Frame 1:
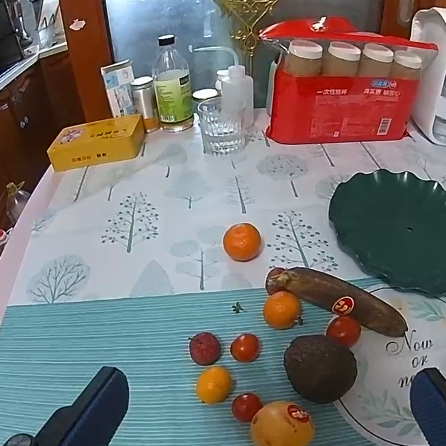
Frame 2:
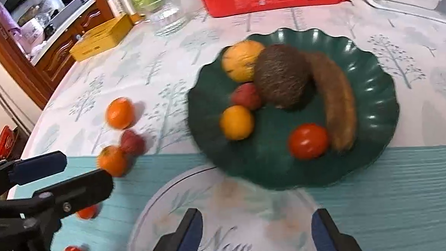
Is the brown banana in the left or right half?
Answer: right
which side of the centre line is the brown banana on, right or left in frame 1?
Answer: right
